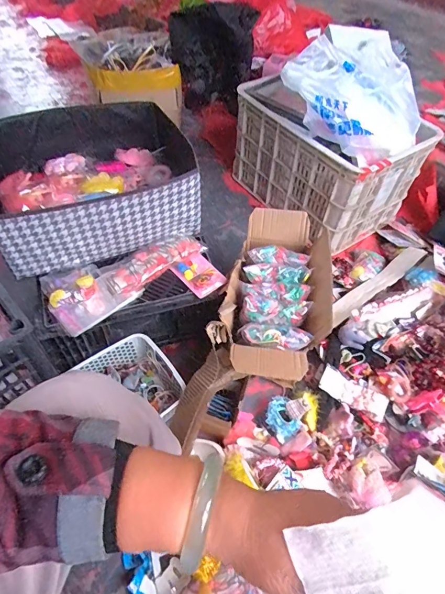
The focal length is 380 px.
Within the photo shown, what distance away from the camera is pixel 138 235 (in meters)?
0.800

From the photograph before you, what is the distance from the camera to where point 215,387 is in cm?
68.5

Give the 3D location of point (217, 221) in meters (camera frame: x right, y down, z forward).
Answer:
(-0.018, -0.251, 1.249)

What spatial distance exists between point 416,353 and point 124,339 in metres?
0.653

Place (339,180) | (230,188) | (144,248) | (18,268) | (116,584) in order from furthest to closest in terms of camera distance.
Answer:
1. (230,188)
2. (339,180)
3. (144,248)
4. (18,268)
5. (116,584)

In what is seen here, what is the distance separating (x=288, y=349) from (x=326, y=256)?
0.216 meters

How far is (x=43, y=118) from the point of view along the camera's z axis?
82.7cm

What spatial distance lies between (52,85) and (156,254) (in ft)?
4.424

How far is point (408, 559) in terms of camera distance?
21.1 cm

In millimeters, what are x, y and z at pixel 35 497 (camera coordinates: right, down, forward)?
(-120, 129, 242)

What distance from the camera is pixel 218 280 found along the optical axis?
80.2cm

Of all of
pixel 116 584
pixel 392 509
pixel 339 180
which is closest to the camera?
pixel 392 509

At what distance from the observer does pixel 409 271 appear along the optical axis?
99.9 centimetres

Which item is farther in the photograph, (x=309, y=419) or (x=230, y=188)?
(x=230, y=188)

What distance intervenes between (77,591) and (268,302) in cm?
60.9

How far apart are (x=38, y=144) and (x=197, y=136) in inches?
33.00

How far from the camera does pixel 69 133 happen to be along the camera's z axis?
0.886 m

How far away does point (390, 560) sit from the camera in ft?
0.693

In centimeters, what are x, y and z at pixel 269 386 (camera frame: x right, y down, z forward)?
(11.1, 20.9, 88.1)

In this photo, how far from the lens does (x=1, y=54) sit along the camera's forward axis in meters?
1.925

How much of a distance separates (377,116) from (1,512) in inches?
42.32

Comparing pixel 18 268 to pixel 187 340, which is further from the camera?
pixel 187 340
